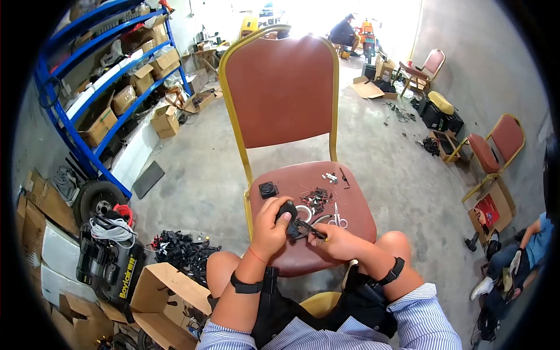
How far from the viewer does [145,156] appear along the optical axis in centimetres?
132.3

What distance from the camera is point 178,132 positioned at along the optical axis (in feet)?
5.044

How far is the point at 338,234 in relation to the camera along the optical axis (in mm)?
363

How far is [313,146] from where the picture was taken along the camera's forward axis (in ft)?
4.458

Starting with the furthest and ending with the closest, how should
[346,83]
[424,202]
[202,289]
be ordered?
1. [346,83]
2. [424,202]
3. [202,289]

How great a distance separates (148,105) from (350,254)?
83.45 inches

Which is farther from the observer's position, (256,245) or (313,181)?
(313,181)

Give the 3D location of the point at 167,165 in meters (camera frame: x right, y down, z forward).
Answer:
(-0.997, -0.110, 1.294)

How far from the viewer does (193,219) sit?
1.026 metres

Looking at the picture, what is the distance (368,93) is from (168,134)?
2.191 meters

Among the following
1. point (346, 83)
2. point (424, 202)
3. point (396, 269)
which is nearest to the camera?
point (396, 269)

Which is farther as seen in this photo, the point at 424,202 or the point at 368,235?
the point at 424,202

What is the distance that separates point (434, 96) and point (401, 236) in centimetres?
184.4

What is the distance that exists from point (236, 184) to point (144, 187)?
88.8 centimetres

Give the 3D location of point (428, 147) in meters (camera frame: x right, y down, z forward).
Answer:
(1.401, -0.295, 1.310)

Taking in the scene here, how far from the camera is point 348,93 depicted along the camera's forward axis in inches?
69.61

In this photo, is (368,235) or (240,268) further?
(368,235)

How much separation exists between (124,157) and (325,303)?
70.20 inches

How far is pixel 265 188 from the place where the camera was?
0.586m

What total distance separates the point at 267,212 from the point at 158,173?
1.389 metres

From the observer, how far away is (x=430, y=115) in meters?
1.439

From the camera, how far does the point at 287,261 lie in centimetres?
46.7

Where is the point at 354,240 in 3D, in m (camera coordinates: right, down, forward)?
(0.152, 0.136, 0.349)
